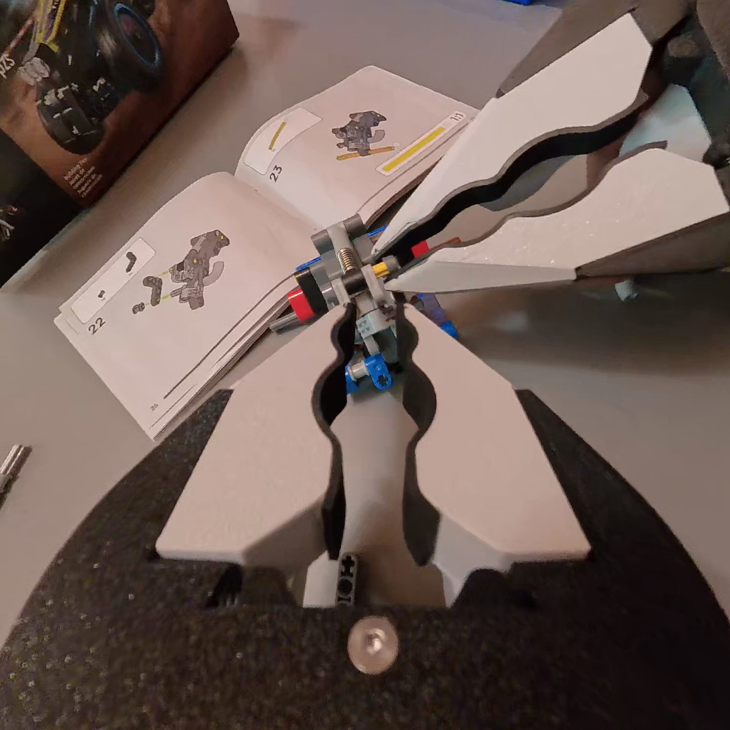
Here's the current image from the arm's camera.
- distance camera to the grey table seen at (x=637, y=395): 179 millimetres
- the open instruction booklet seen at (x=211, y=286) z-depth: 222 millimetres
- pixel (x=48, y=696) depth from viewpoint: 51 millimetres
